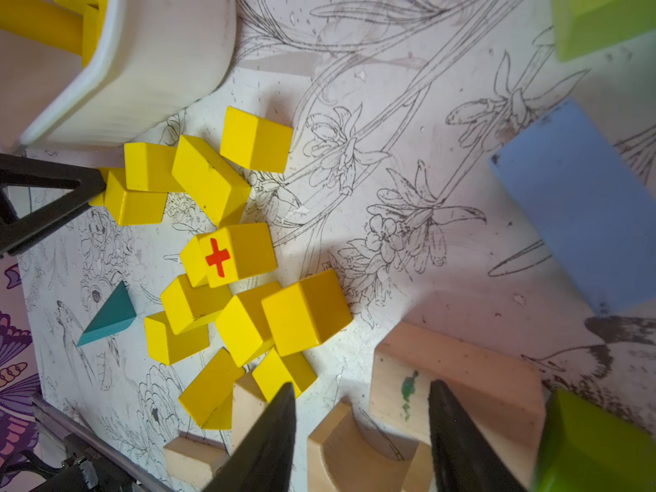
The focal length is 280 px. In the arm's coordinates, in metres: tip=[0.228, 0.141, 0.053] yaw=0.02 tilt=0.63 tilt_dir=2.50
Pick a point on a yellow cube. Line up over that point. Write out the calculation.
Yellow cube: pixel (134, 207)
Going straight down, the gripper lands at: (386, 372)
Gap right in the picture ≈ -0.216 m
Gap up in the picture ≈ 0.062 m
Picture right, in the arm's axes = (cos(yaw), sin(yaw)) = (cos(0.02), sin(0.02)) = (1.000, 0.020)
Picture up, in the arm's axes = (-sin(yaw), cos(yaw)) = (-0.020, 1.000)
Move = gap right * picture right + gap up * picture up = -0.216 * (1.000, 0.020) + 0.062 * (-0.020, 1.000) = (-0.217, 0.058) m
Target = tip + move = (0.228, 0.141) + (-0.217, 0.058) = (0.011, 0.199) m
Distance to move = sqrt((-0.217)^2 + 0.058^2) = 0.225 m
Lined up before the move (within 0.02 m)? 0.225 >= 0.02, so no
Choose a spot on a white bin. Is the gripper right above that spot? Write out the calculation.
White bin: pixel (153, 76)
Going straight down, the gripper lands at: (386, 372)
Gap right in the picture ≈ -0.130 m
Gap up in the picture ≈ 0.127 m
Picture right, in the arm's axes = (cos(yaw), sin(yaw)) = (cos(0.02), sin(0.02)) = (1.000, 0.020)
Picture up, in the arm's axes = (-sin(yaw), cos(yaw)) = (-0.020, 1.000)
Move = gap right * picture right + gap up * picture up = -0.130 * (1.000, 0.020) + 0.127 * (-0.020, 1.000) = (-0.133, 0.124) m
Target = tip + move = (0.228, 0.141) + (-0.133, 0.124) = (0.095, 0.265) m
Distance to move = sqrt((-0.133)^2 + 0.124^2) = 0.182 m
Lined up (within 0.02 m)? 0.182 >= 0.02, so no
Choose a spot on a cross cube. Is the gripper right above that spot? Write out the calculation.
Cross cube: pixel (231, 256)
Going straight down, the gripper lands at: (386, 372)
Gap right in the picture ≈ -0.092 m
Gap up in the picture ≈ 0.037 m
Picture right, in the arm's axes = (cos(yaw), sin(yaw)) = (cos(0.02), sin(0.02)) = (1.000, 0.020)
Picture up, in the arm's axes = (-sin(yaw), cos(yaw)) = (-0.020, 1.000)
Move = gap right * picture right + gap up * picture up = -0.092 * (1.000, 0.020) + 0.037 * (-0.020, 1.000) = (-0.093, 0.035) m
Target = tip + move = (0.228, 0.141) + (-0.093, 0.035) = (0.135, 0.176) m
Distance to move = sqrt((-0.093)^2 + 0.035^2) = 0.099 m
Lined up (within 0.02 m)? 0.099 >= 0.02, so no
